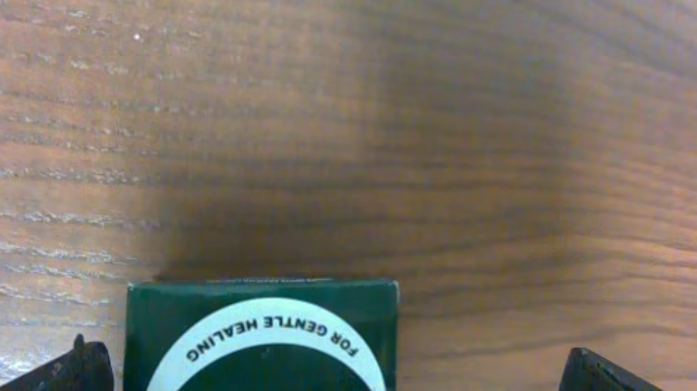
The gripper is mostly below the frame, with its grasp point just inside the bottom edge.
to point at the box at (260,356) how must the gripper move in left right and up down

Left 0.6 in, then up 0.2 in

